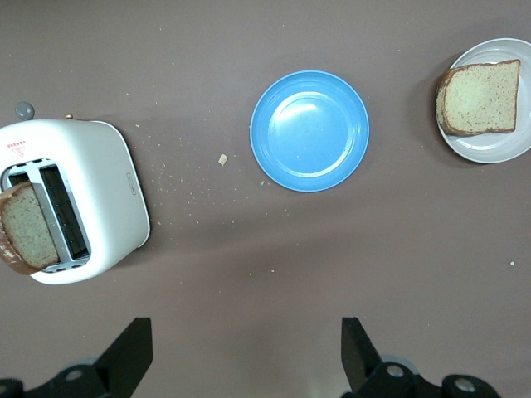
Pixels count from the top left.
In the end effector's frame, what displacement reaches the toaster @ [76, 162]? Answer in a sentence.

In the tool frame, the toaster is offset from the fingertips by 237 millimetres to the left, 92 millimetres up and 256 millimetres forward.

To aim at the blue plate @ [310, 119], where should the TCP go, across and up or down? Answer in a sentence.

You point straight at the blue plate after moving 82 millimetres to the right and 168 millimetres up.

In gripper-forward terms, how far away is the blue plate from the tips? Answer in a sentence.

Moving straight along its axis, the tool tip reaches the level of the blue plate after 399 millimetres.

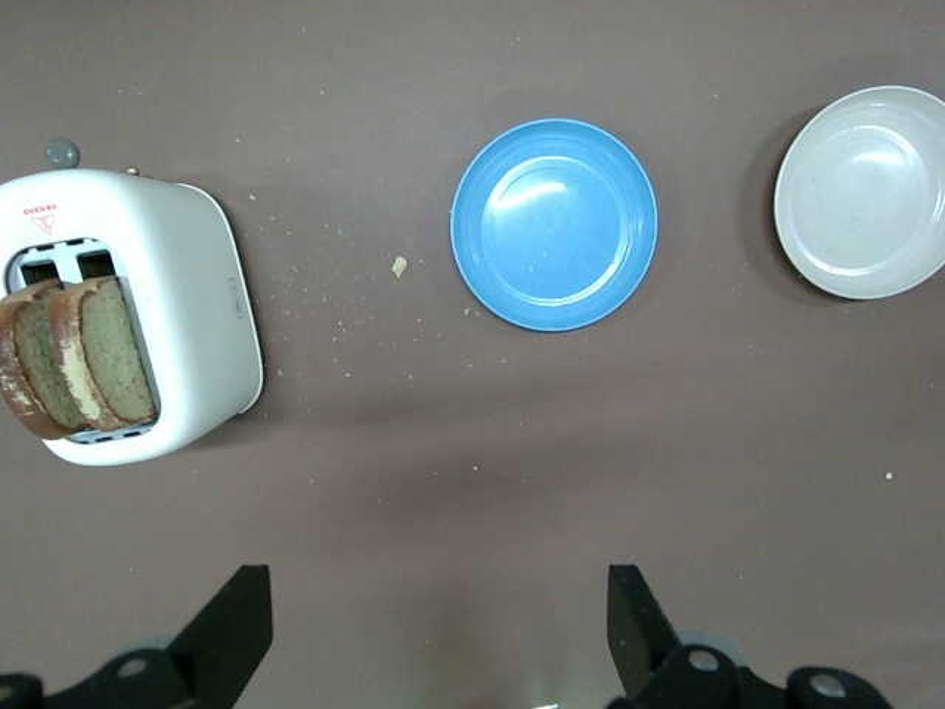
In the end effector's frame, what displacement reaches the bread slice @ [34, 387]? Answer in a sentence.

In the tool frame, the bread slice @ [34, 387] is offset from the fingertips by 282 millimetres to the left, 26 millimetres up and 212 millimetres forward.

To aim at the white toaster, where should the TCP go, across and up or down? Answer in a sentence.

You point straight at the white toaster after moving 279 millimetres to the left and 137 millimetres up.

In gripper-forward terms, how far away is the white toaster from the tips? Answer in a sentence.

Moving straight along its axis, the tool tip reaches the level of the white toaster after 254 millimetres.

